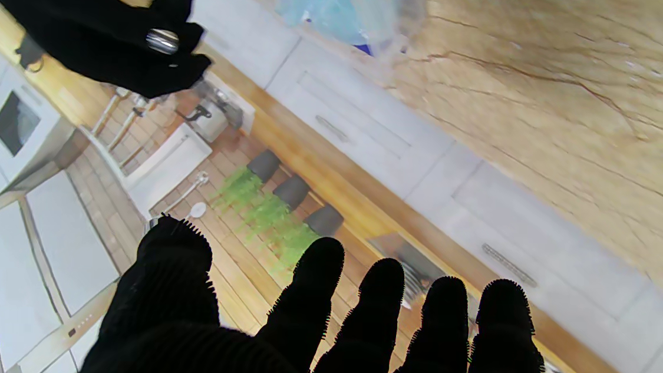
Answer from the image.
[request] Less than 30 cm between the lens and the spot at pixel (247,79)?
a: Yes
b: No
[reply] b
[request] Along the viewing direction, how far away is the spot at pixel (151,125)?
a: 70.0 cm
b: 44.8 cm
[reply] a
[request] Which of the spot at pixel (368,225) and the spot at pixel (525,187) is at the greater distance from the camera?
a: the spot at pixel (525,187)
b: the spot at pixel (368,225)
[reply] b
